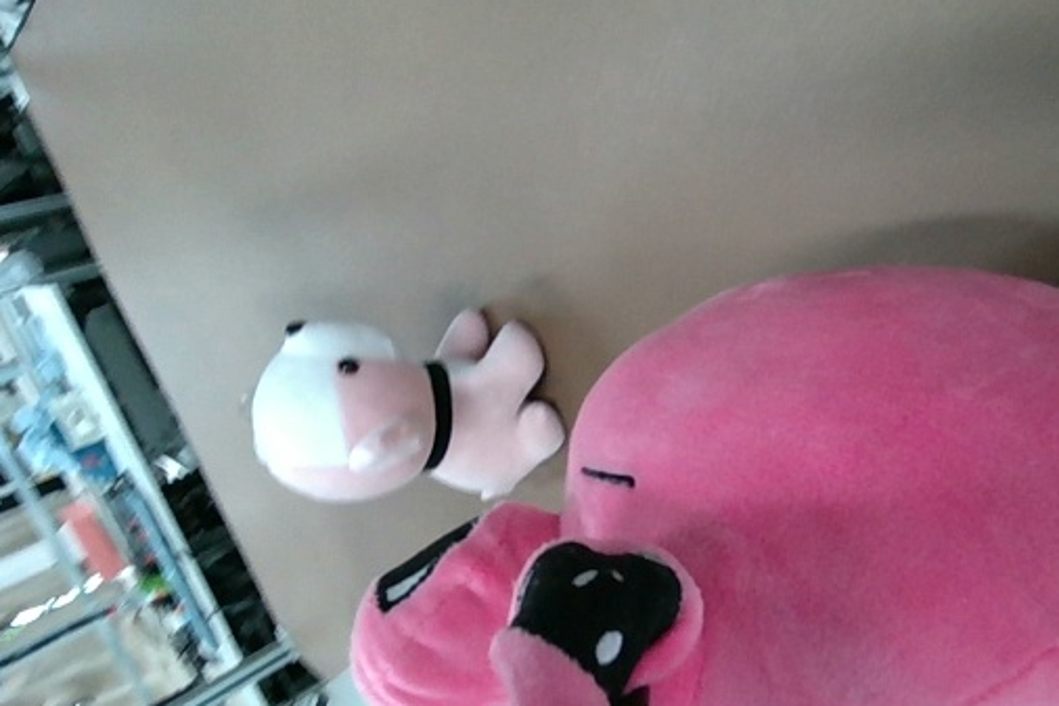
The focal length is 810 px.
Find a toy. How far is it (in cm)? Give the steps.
Pixel: (350, 420)
Edge pixels: (252, 407), (544, 403)
Size in the image = √((544 - 252)² + (407 - 403)²) = 292 px
True size ≈ 18.0 cm
Depth = focal length · true size / size in the image = 810 · 18.0 / 292 = 49.9 cm
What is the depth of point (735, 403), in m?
0.20
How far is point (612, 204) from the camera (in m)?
0.43
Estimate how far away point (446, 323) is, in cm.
61.9
